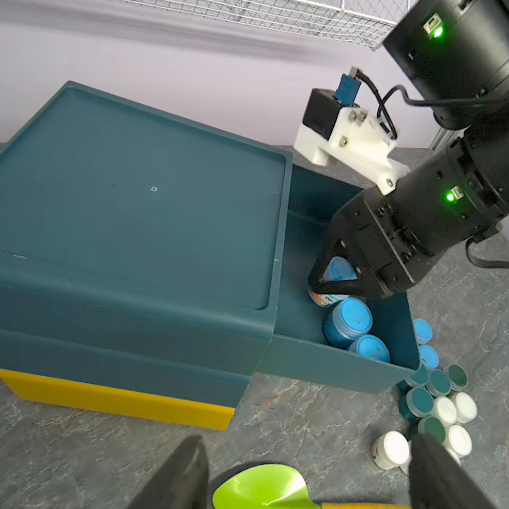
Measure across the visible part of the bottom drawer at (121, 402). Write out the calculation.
Actual size ~ 20.3 cm
Opposite edges: (5, 383), (230, 421)
Size in pixels = sqrt((230 - 5)**2 + (421 - 383)**2) = 228 px
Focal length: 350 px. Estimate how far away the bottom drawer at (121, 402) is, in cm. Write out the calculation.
Distance = focal length * actual size / size in pixels = 350 * 20.3 / 228 = 31.2 cm
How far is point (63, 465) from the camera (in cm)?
32.4
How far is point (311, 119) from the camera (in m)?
0.272
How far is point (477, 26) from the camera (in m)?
0.176
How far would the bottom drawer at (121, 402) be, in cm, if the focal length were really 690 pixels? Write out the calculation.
Distance = focal length * actual size / size in pixels = 690 * 20.3 / 228 = 61.4 cm
